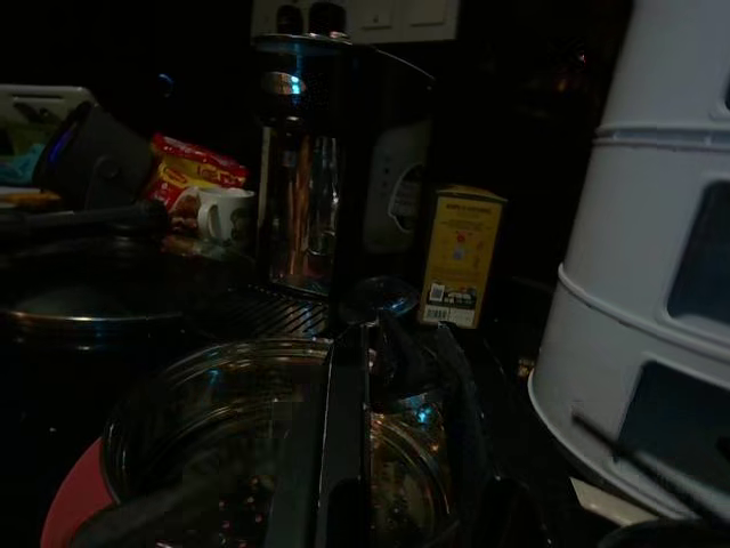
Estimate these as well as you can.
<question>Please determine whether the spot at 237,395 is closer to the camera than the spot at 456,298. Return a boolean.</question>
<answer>true</answer>
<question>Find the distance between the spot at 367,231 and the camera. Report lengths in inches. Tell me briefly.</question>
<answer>About 16.1 inches.</answer>
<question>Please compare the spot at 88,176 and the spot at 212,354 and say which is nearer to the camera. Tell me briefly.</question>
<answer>Should be the spot at 212,354.</answer>
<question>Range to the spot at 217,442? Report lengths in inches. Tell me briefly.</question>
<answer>Approximately 10.0 inches.</answer>
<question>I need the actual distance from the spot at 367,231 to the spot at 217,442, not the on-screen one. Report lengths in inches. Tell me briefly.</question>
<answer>~8.7 inches</answer>
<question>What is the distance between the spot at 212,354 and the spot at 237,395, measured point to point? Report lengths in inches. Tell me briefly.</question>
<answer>Around 1.2 inches.</answer>
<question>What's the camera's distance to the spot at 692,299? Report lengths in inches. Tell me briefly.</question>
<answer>Around 9.6 inches.</answer>
